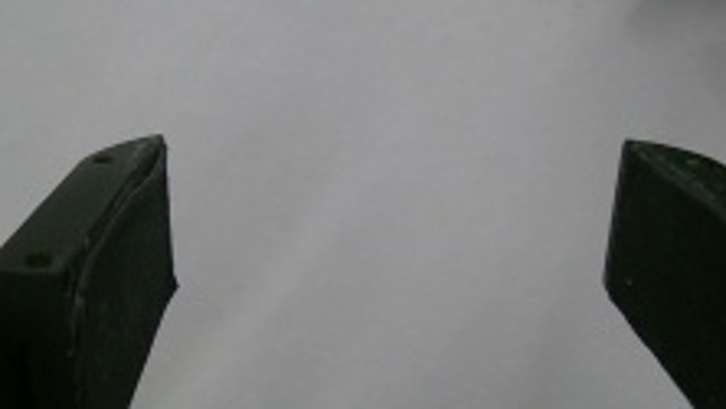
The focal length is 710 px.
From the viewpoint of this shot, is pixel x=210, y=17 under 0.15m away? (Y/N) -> N.
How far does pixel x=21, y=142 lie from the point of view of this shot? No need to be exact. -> Around 0.19m.
